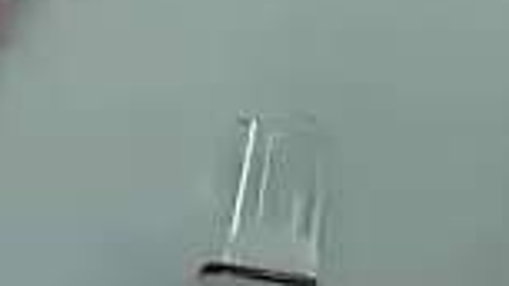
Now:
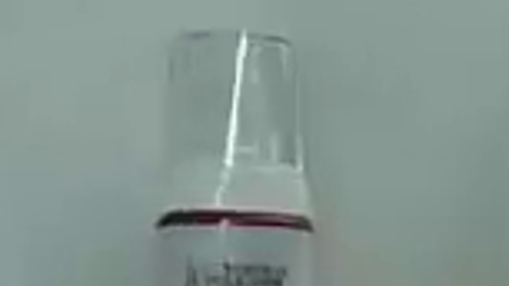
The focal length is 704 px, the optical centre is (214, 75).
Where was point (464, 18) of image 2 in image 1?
[456, 82]
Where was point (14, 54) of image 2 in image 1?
[80, 123]
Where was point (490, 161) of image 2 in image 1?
[478, 203]
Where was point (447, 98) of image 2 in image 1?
[441, 151]
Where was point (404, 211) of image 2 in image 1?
[404, 246]
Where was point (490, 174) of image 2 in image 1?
[478, 214]
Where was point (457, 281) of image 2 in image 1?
out of view
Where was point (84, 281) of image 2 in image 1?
out of view
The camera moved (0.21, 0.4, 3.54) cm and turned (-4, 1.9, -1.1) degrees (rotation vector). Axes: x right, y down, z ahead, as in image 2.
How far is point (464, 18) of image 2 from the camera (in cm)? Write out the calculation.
In image 1: (456, 82)
Lens distortion: too large to triangulate
Depth ≈ 18.5 cm
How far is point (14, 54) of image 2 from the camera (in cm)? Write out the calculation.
In image 1: (80, 123)
Lens distortion: too large to triangulate
Depth ≈ 16.1 cm
